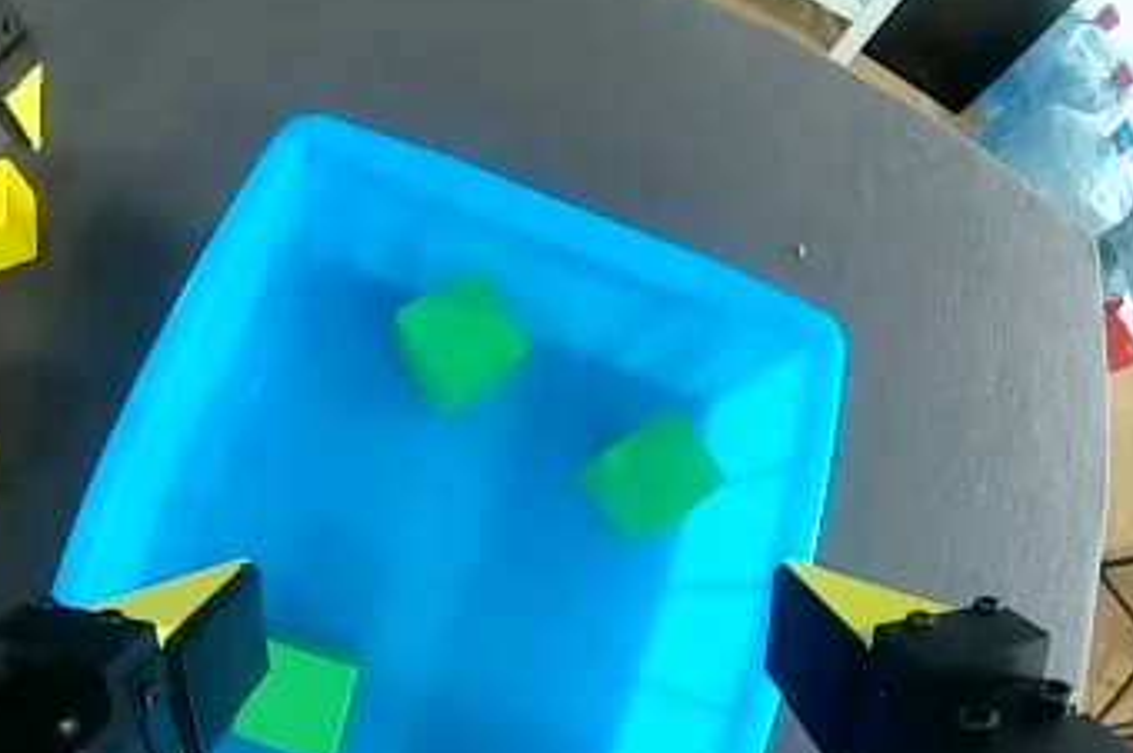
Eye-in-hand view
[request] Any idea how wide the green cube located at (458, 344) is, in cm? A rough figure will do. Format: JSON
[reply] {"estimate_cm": 3}
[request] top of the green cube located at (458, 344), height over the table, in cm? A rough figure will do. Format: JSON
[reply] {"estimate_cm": 4}
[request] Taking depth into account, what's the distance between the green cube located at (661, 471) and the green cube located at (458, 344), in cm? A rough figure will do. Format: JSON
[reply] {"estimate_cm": 7}
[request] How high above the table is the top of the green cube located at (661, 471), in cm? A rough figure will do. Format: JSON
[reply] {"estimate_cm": 4}
